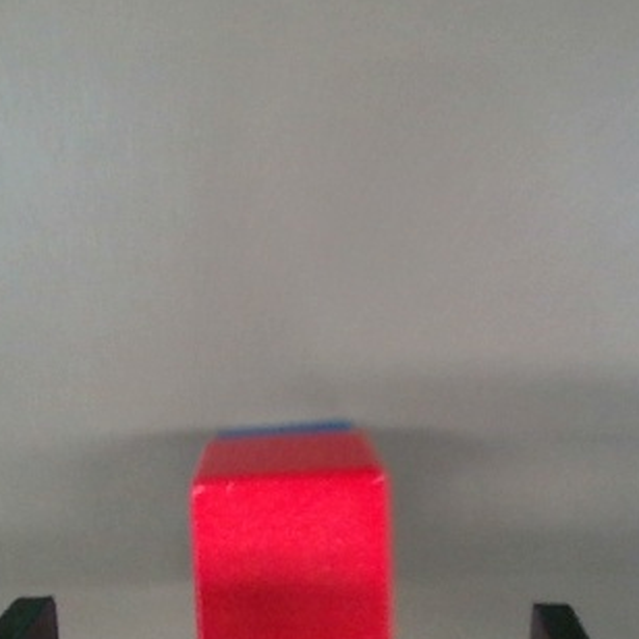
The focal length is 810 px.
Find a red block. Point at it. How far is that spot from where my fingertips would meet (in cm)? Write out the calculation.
Where the fingertips would meet: pixel (302, 623), depth ≈ 16.4 cm
Red block: pixel (291, 565), depth ≈ 21.8 cm
Forward = object depth − fingertip depth = 21.8 − 16.4 = 5.4 cm
Right of the fingertips ≈ -0.7 cm
Down from the fingertips ≈ 0.4 cm
Total distance = √(forward² + right² + down²) = √(5.4² + (-0.7)² + 0.4²) = 5.5 cm
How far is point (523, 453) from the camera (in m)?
0.305
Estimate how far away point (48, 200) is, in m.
0.282
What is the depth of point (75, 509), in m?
0.292
